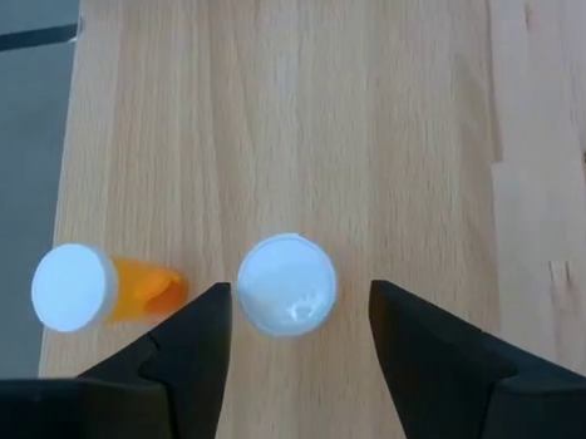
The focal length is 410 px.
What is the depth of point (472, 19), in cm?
30.8
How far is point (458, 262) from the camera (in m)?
0.150
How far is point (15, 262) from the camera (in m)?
1.301
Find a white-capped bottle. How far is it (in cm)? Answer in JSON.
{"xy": [286, 287], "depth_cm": 10.3}
